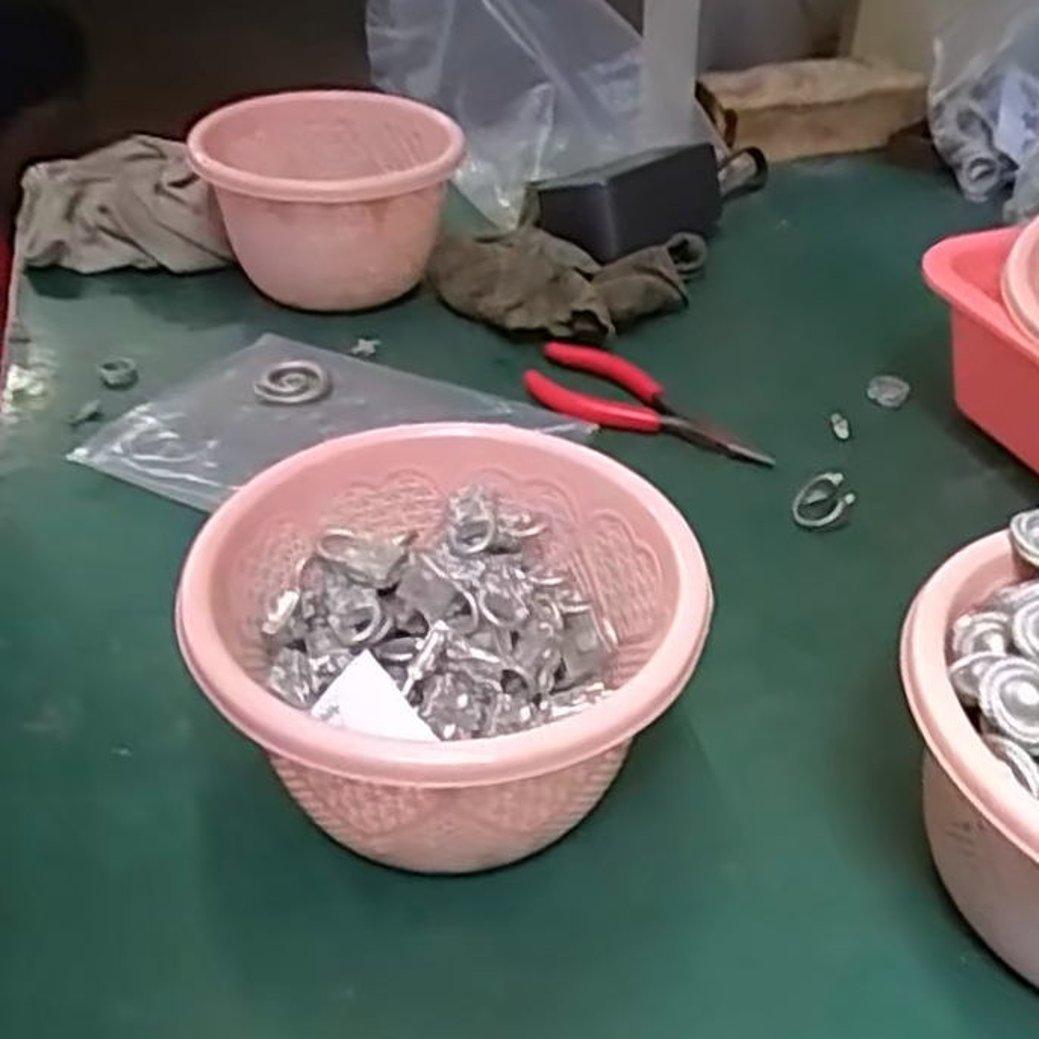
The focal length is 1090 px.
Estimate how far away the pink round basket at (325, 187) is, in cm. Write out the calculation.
Edges: (187, 147), (464, 147)
Physical size parallel to the image plane ≈ 16.3 cm
Size in the image = 464 − 187 = 277 px
Depth = focal length × physical size ÷ size in the image = 1090 × 16.3 ÷ 277 = 64.1 cm
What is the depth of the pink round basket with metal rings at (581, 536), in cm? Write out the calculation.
Edges: (173, 626), (709, 626)
Physical size parallel to the image plane ≈ 17.1 cm
Size in the image = 709 − 173 = 536 px
Depth = focal length × physical size ÷ size in the image = 1090 × 17.1 ÷ 536 = 34.8 cm
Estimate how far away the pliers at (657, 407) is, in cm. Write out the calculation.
Edges: (523, 379), (773, 460)
Physical size parallel to the image plane ≈ 13.1 cm
Size in the image = √((773 − 523)² + (460 − 379)²) = 263 px
Depth = focal length × physical size ÷ size in the image = 1090 × 13.1 ÷ 263 = 54.3 cm
